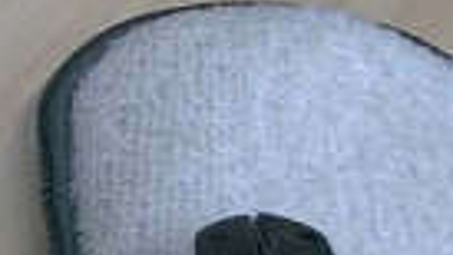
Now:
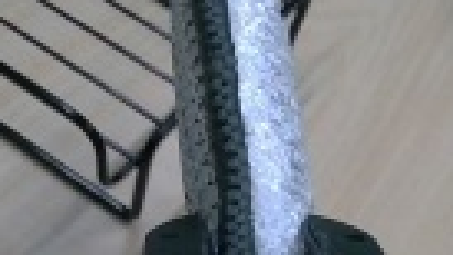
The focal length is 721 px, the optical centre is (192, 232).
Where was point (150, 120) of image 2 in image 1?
out of view
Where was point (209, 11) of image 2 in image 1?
moved
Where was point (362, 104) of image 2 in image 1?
out of view
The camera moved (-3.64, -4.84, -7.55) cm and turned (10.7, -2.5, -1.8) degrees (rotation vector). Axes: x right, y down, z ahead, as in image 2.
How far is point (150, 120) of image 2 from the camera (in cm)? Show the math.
Match in image 1: out of view, so can't triangulate
Depth by eye ≈ 27.7 cm
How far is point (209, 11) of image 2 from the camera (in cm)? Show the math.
Match in image 1: it moved, so can't triangulate
Depth by eye ≈ 12.2 cm
